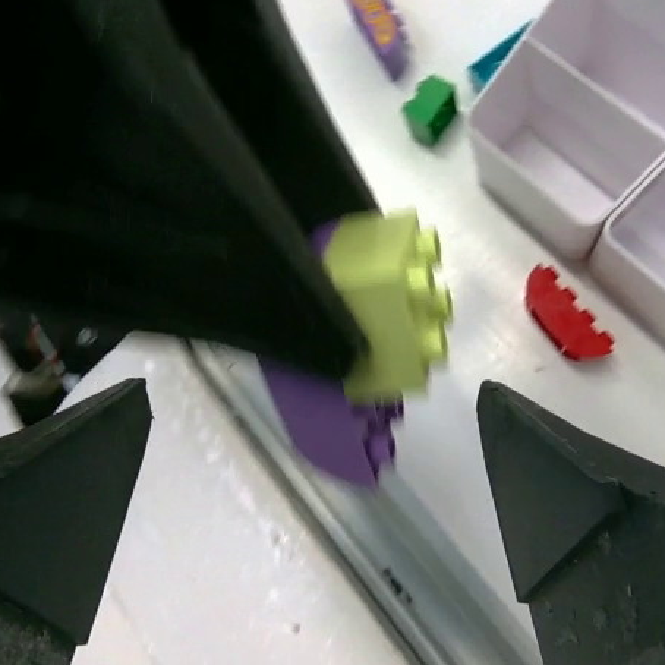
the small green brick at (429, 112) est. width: 3.9 cm
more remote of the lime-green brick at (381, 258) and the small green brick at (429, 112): the small green brick
